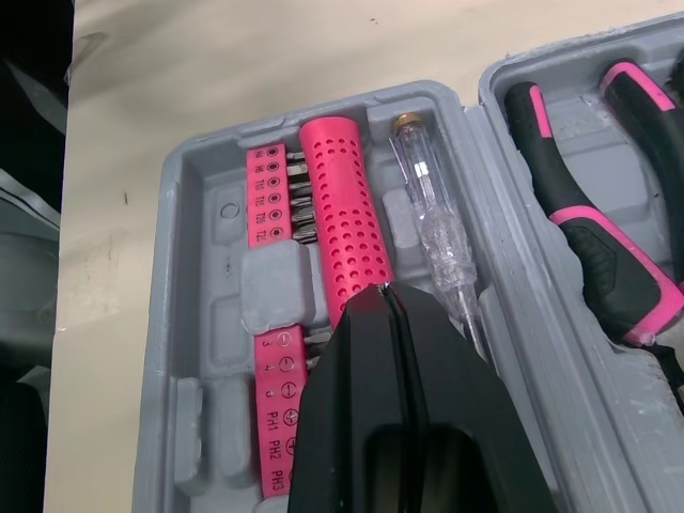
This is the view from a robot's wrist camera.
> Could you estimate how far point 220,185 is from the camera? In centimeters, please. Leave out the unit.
17.7
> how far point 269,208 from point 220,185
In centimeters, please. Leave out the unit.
3.5
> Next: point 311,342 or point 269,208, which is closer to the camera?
point 311,342
